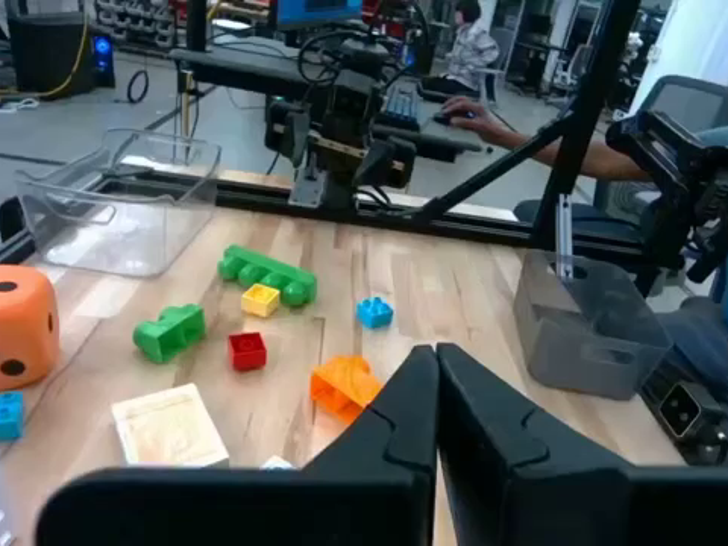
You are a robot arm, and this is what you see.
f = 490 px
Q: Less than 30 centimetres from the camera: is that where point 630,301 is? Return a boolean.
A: false
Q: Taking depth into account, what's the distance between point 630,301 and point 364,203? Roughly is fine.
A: 44 centimetres
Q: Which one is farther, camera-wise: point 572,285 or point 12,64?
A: point 12,64
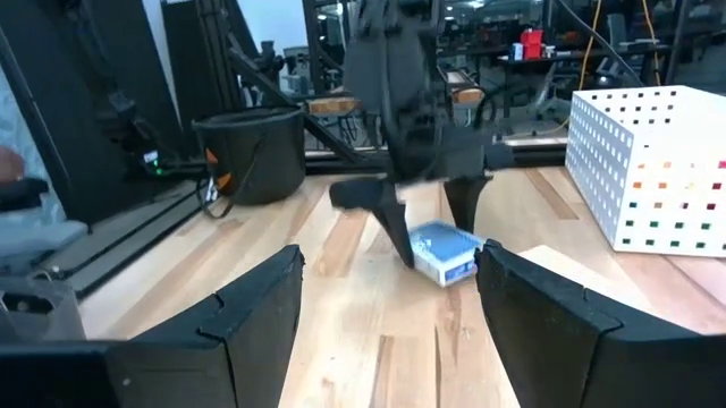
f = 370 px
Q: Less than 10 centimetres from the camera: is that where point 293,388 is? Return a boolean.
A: false
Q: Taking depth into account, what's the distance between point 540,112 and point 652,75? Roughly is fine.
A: 111 centimetres
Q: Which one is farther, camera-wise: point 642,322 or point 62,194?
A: point 62,194
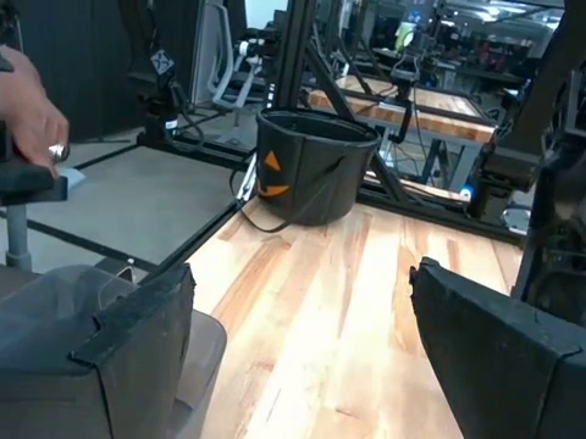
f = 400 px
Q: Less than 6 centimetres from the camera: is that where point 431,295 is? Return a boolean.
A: false
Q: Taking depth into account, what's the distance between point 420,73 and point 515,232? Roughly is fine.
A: 104 centimetres
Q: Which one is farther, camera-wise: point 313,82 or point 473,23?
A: point 473,23
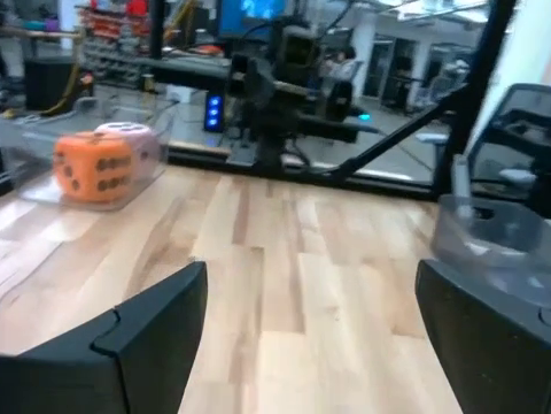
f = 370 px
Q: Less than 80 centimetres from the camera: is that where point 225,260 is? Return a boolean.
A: true
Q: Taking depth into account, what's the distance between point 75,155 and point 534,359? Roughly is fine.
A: 53 centimetres
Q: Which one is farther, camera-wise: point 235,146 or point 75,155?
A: point 235,146
